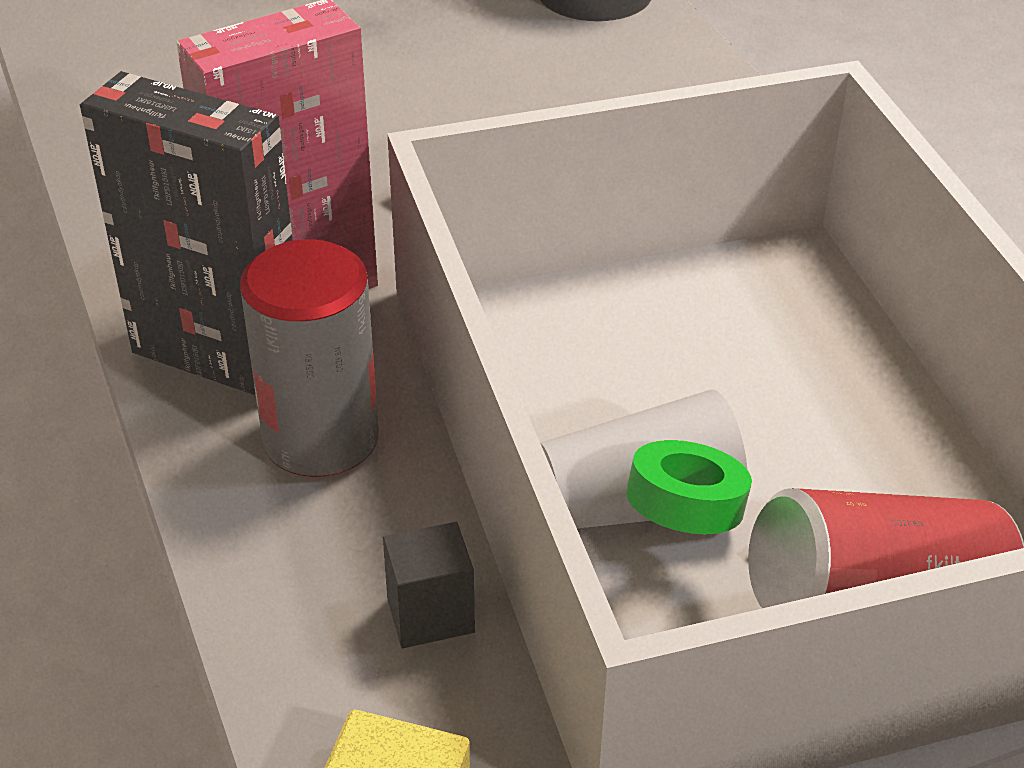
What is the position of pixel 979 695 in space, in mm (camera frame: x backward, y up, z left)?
(-733, -145, -218)

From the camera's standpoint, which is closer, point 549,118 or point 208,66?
point 208,66

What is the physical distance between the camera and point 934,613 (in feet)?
2.22

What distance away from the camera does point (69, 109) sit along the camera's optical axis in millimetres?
1151

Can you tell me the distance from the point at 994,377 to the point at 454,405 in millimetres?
298

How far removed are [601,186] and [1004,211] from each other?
1319 millimetres

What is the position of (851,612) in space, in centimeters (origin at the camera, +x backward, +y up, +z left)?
(-65.7, -9.6, -14.2)

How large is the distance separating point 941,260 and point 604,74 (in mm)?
377

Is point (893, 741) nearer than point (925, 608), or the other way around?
point (925, 608)

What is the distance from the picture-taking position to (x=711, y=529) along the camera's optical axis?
2.478 feet

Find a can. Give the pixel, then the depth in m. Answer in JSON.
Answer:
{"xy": [311, 356], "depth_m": 0.812}

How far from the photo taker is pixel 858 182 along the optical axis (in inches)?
38.73

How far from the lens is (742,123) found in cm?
97.1

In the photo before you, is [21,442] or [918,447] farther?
[21,442]

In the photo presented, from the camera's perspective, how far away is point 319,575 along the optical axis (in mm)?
825

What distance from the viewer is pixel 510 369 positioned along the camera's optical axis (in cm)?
94.0

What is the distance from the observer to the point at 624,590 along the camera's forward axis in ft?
2.67

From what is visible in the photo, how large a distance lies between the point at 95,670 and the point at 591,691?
1.01 metres
